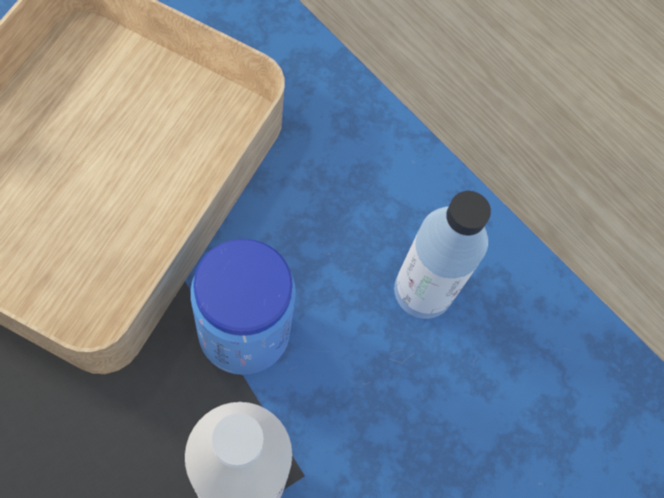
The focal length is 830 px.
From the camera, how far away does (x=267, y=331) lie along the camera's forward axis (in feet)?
2.008

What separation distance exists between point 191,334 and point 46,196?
186mm

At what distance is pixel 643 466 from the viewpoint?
0.708 metres

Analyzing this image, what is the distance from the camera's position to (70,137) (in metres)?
0.773

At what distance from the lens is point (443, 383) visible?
719 mm

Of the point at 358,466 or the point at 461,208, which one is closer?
the point at 461,208

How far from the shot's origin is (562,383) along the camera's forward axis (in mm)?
729

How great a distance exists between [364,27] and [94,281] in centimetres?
111.5

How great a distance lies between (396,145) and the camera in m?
0.806

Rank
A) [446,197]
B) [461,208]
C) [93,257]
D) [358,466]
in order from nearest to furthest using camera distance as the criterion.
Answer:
1. [461,208]
2. [358,466]
3. [93,257]
4. [446,197]

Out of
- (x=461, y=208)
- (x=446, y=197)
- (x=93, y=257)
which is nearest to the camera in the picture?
(x=461, y=208)

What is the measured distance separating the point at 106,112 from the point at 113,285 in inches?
6.91

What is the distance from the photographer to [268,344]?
2.079ft

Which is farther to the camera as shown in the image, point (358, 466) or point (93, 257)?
point (93, 257)

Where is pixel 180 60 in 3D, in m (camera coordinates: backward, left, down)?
(-0.817, 0.150, -0.186)

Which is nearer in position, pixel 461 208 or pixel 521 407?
pixel 461 208

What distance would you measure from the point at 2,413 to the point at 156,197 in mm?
227

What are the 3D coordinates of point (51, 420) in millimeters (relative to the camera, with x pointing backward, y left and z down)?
(-676, 230, 140)

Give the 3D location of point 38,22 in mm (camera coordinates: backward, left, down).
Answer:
(-789, 280, -216)

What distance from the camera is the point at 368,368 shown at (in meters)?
0.718

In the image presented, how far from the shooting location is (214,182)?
2.523ft

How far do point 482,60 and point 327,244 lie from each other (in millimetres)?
1049

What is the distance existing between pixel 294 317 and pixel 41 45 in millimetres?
369
